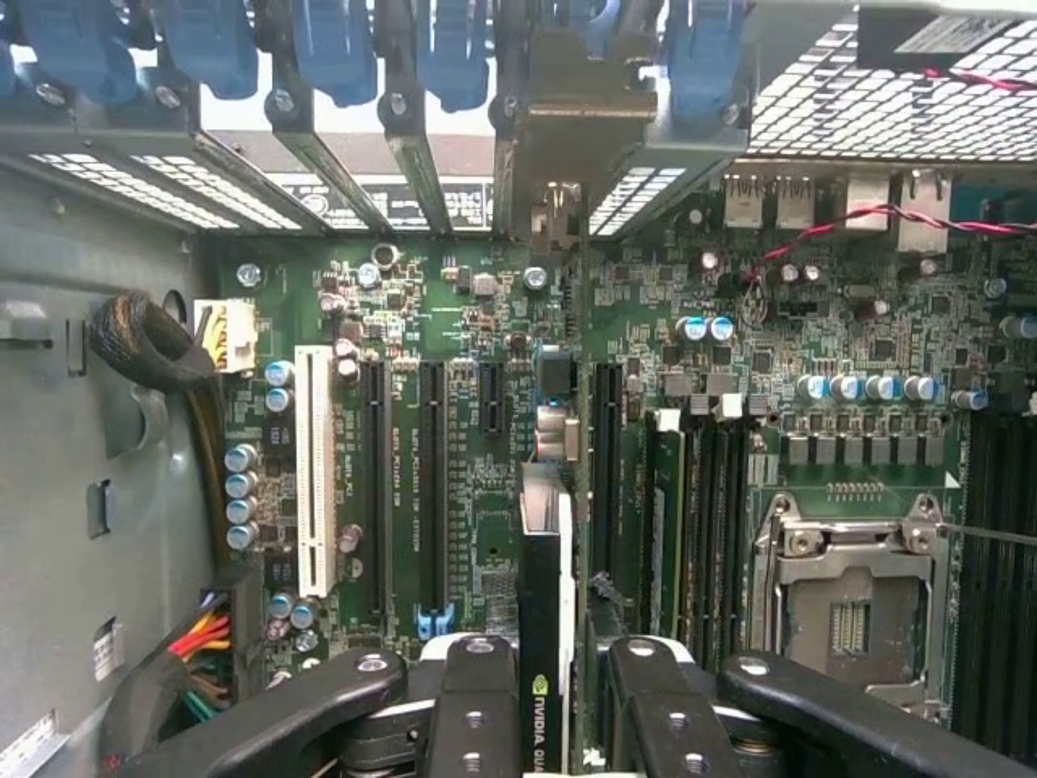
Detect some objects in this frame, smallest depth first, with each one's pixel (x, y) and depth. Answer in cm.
1. blue plastic latch: [211, 42], 10.0 cm
2. blue plastic latch: [81, 44], 10.0 cm
3. blue plastic latch: [334, 51], 10.0 cm
4. blue plastic latch: [702, 42], 10.1 cm
5. blue plastic latch: [452, 65], 10.4 cm
6. black cable bundle: [130, 333], 16.1 cm
7. black cable bundle: [136, 717], 16.6 cm
8. blue plastic latch: [423, 621], 22.1 cm
9. blue plastic latch: [443, 623], 22.2 cm
10. green motherboard: [776, 457], 23.5 cm

